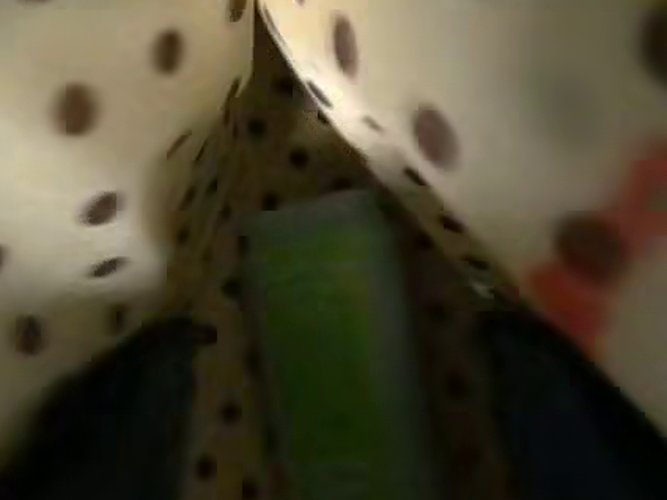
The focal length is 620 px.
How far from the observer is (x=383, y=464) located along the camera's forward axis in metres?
0.105

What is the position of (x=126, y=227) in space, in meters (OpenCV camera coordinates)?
(-0.028, -0.003, 0.084)

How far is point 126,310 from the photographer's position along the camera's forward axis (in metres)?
0.086

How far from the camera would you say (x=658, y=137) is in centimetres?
5.2

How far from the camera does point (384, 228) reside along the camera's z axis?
0.109m

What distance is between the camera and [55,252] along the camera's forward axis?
7.5 centimetres

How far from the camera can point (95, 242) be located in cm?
7.9

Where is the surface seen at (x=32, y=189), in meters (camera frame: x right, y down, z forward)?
(-0.034, -0.007, 0.069)

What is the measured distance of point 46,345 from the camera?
75mm

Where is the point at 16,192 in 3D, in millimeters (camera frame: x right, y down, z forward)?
(-35, -6, 67)

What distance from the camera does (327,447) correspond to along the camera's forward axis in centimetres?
10.5

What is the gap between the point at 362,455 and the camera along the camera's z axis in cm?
10.5

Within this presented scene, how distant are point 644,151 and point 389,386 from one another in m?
0.063
